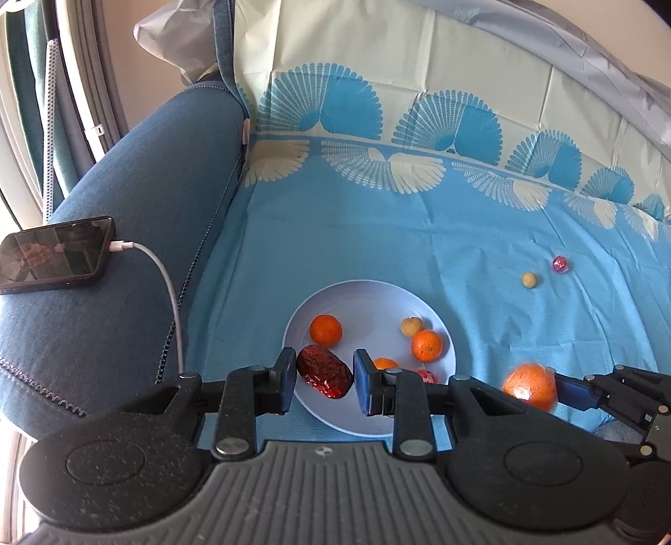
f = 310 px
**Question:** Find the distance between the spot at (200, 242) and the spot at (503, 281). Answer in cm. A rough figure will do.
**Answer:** 45 cm

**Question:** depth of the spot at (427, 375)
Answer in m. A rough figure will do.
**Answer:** 0.31 m

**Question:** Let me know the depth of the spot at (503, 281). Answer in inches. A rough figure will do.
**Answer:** 17 in

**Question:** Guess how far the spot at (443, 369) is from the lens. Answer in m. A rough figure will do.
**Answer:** 0.33 m

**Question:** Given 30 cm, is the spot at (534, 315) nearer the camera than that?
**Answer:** No

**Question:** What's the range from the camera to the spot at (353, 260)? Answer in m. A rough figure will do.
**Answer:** 0.45 m

